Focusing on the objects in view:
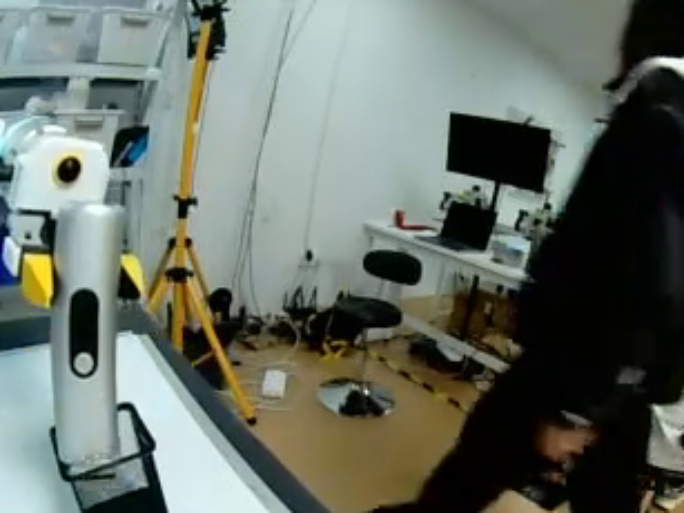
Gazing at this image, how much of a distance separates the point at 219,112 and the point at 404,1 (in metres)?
1.655

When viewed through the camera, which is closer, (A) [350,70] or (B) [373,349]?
(B) [373,349]

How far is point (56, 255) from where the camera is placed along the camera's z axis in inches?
10.72

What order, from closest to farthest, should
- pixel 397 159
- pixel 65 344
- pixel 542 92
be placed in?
pixel 65 344, pixel 397 159, pixel 542 92

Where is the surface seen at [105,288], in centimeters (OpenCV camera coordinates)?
(-15.6, 1.4, 28.2)

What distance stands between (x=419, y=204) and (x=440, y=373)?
1.621m

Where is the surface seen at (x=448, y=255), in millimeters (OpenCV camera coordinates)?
(479, -9, 2086)

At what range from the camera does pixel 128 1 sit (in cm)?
182.7

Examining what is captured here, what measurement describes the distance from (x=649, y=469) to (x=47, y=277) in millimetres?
1514

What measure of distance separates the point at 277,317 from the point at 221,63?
5.216ft

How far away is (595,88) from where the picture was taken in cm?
504.5

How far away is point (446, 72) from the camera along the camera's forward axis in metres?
3.610

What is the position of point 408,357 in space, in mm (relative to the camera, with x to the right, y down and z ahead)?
(402, 614, 2789)

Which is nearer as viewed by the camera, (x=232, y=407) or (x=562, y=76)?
(x=232, y=407)

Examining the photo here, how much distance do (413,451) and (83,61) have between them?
2.215 metres

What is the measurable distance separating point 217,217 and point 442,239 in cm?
133.3

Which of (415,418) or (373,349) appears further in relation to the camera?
(373,349)

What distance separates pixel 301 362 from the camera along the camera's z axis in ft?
8.337

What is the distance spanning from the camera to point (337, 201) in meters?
3.291

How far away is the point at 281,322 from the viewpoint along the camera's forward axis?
2875 mm

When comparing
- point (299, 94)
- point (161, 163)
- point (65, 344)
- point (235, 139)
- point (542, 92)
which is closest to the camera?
point (65, 344)

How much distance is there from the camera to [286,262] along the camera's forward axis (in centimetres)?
314.1

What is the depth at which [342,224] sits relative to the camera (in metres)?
3.366
